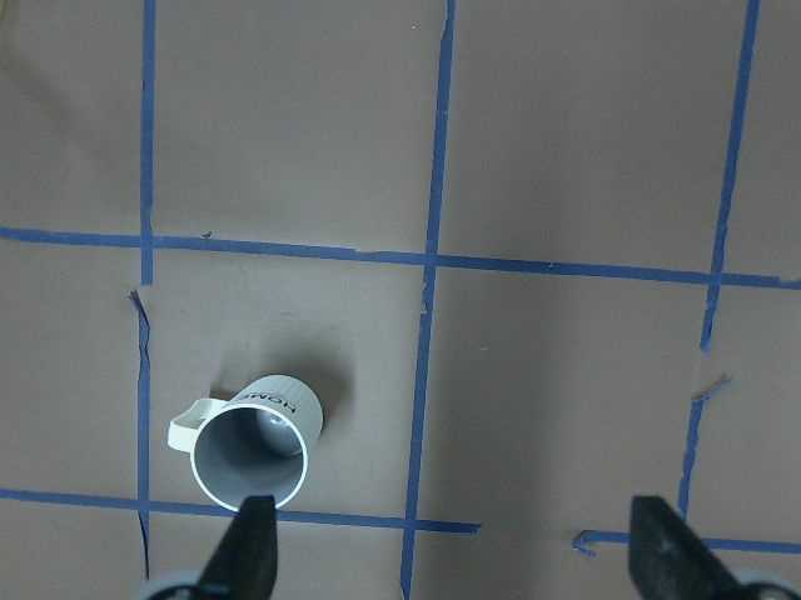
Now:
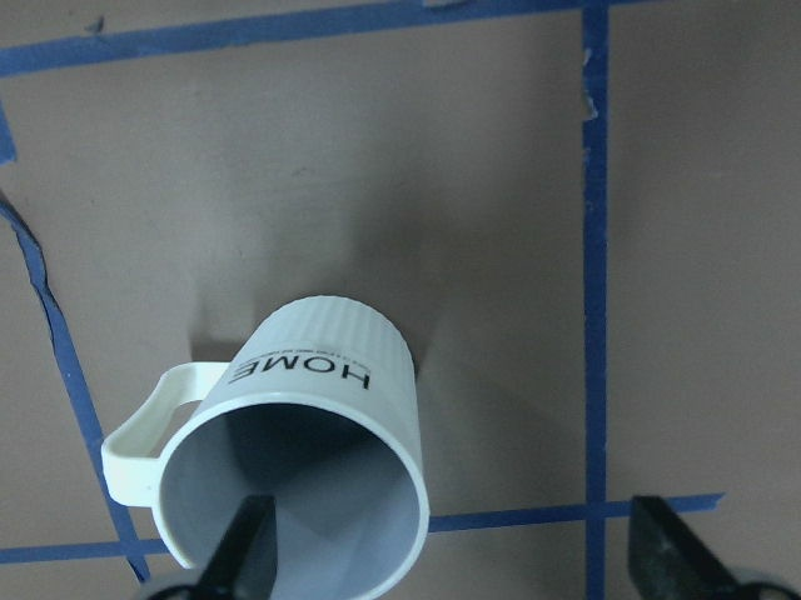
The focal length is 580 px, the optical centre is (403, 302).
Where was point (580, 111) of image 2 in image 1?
[419, 309]
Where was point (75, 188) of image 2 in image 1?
[176, 302]
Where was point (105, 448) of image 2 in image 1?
[171, 423]
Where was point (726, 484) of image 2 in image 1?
[483, 518]
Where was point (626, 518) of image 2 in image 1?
[426, 531]
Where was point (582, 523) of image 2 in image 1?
[402, 531]
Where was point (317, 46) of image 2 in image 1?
[304, 261]
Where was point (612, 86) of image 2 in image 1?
[434, 301]
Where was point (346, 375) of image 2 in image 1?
[285, 406]
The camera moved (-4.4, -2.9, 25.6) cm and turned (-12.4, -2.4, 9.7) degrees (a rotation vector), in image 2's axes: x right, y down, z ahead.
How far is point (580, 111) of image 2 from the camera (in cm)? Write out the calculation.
Same point in image 1: (419, 309)
Lens distortion: small
Without the rotation = (419, 309) rotated by (12.4, 2.4, -9.7) degrees = (434, 177)
Disparity in x = 434 - 580 = -146 px
Pixels from centre = 434 - 403 = 31 px
Depth = (focal length * move right - pixels from centre * move ahead) / disparity = (580 * (-4.4) - 31 * 25.6) / (-146) = (-2552 - 793.6) / (-146) = -3345.6 / (-146) = 22.9 cm
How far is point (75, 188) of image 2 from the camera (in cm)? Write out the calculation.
Same point in image 1: (176, 302)
Lens distortion: small
Without the rotation = (176, 302) rotated by (12.4, 2.4, -9.7) degrees = (193, 213)
Disparity in x = 193 - 75 = 118 px
Pixels from centre = 193 - 403 = -210 px
Depth = (focal length * move right - pixels from centre * move ahead) / disparity = (580 * (-4.4) - (-210) * 25.6) / 118 = (-2552 - (-5376)) / 118 = 2824 / 118 = 23.9 cm
